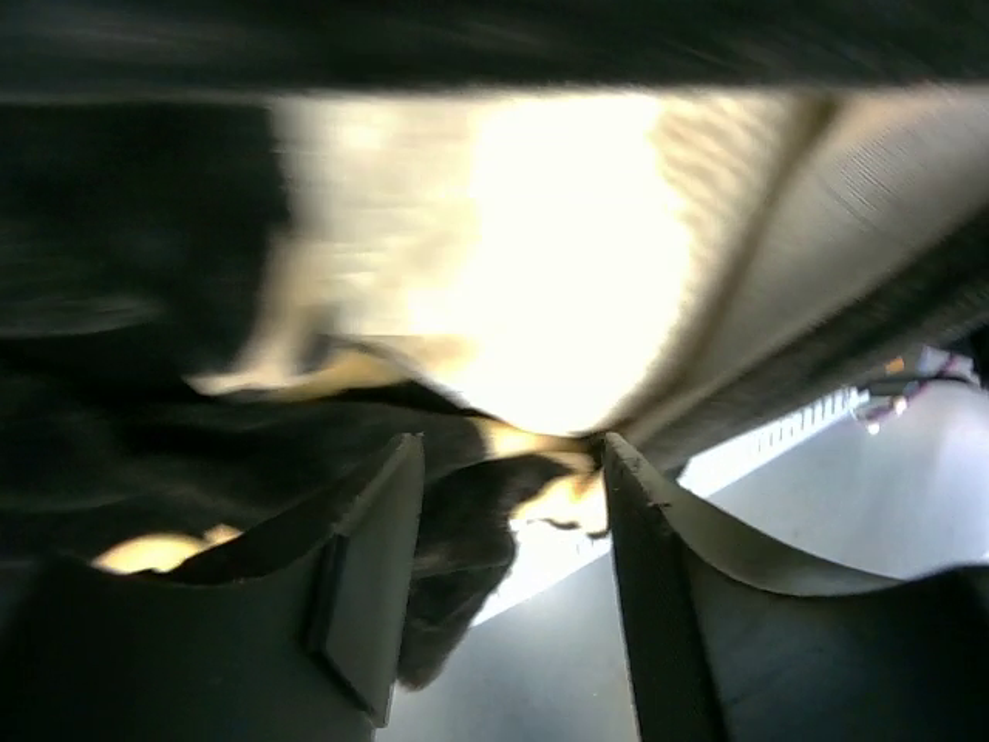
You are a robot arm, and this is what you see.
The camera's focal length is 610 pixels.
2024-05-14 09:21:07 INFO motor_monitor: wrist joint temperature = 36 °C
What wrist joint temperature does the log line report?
The log line reports a wrist joint temperature of 36 °C.
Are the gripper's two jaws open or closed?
Open
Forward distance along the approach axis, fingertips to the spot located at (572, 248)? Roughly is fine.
About 56 mm
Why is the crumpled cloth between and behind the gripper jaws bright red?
The cloth there isn't bright red; it is dark, close to black.
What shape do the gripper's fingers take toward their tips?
Tapered, narrowing toward the tip
